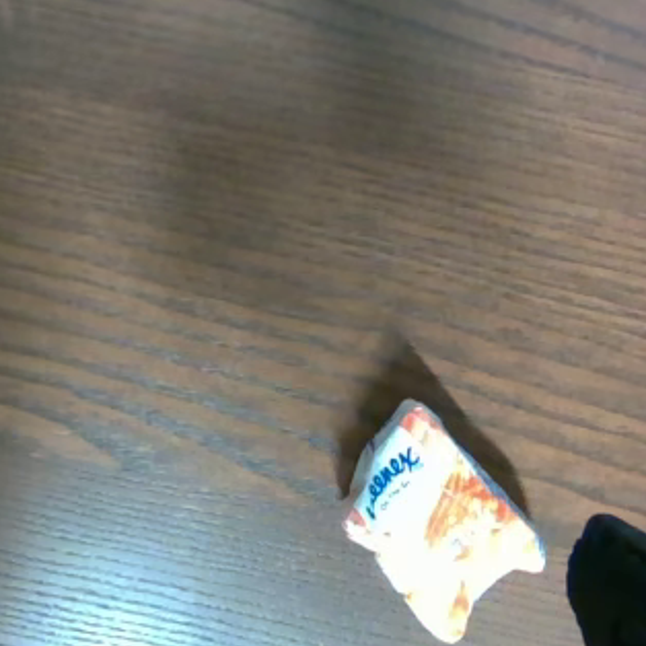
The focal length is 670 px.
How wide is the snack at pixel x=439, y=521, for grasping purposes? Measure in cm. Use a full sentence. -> The real width of the snack at pixel x=439, y=521 is roughly 6 centimeters.
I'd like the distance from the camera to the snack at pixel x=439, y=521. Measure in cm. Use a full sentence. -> Measured from the camera, the snack at pixel x=439, y=521 is 21 centimeters away.
